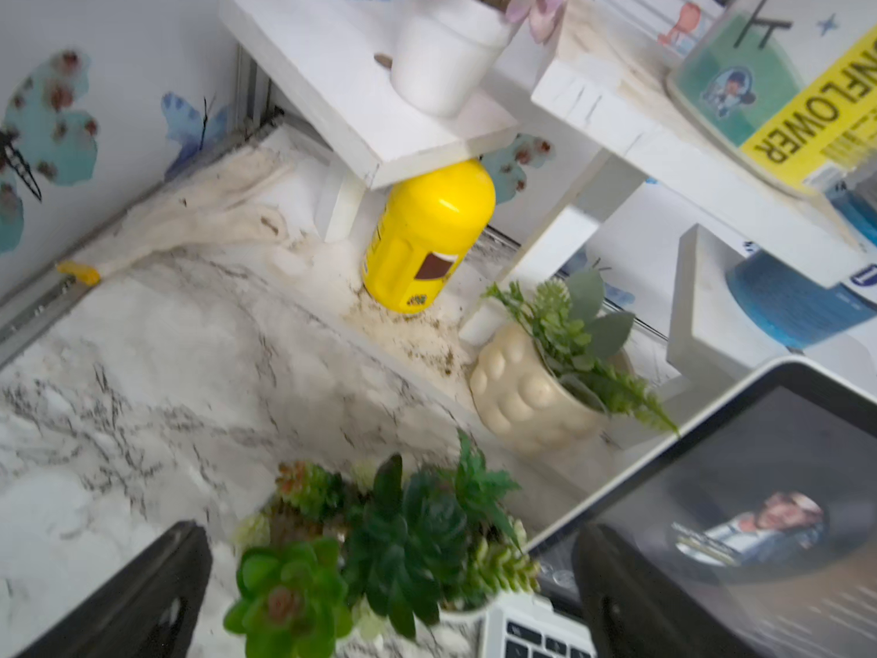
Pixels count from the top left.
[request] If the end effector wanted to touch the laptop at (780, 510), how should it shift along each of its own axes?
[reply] 18.9 cm to the right, 7.3 cm down, 6.6 cm forward
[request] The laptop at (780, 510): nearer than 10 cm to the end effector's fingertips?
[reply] No
